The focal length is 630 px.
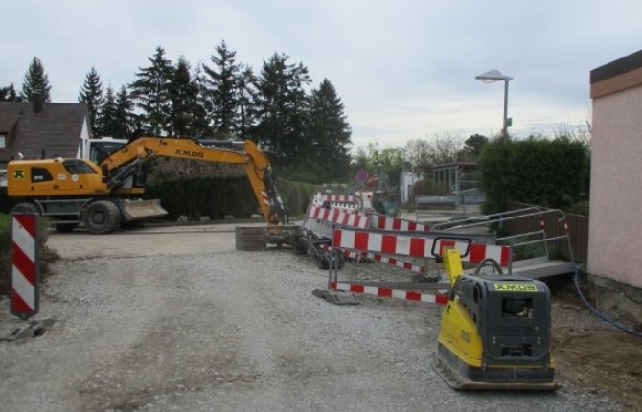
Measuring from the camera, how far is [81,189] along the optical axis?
23020mm

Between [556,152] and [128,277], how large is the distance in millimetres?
11227

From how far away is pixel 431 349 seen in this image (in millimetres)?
6967

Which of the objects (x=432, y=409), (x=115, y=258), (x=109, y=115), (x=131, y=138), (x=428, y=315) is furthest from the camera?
(x=109, y=115)

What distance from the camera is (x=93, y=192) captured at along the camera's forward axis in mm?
23021

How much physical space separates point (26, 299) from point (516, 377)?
5.42 meters

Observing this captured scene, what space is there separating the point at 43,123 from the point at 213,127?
17679 mm

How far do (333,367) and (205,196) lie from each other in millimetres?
25711

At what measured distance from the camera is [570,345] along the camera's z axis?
24.9ft

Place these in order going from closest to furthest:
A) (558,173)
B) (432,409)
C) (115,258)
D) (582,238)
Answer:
(432,409), (582,238), (115,258), (558,173)

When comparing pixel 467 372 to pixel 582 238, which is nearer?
pixel 467 372

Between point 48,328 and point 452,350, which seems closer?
point 452,350

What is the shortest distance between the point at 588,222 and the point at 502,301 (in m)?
6.55

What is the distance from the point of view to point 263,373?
19.5ft

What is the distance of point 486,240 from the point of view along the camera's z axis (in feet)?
34.4

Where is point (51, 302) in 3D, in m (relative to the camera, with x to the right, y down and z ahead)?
(-3.75, 1.34, 8.81)

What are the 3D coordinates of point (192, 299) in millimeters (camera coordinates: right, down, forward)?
(-1871, 1356, 9207)

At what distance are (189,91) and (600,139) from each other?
55183 millimetres

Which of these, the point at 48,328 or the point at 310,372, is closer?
the point at 310,372

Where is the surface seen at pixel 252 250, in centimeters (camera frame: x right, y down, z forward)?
(-168, 109, 1557)

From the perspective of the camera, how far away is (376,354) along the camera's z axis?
6657 mm

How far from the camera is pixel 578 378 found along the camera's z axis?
240 inches

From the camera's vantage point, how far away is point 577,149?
1646 centimetres
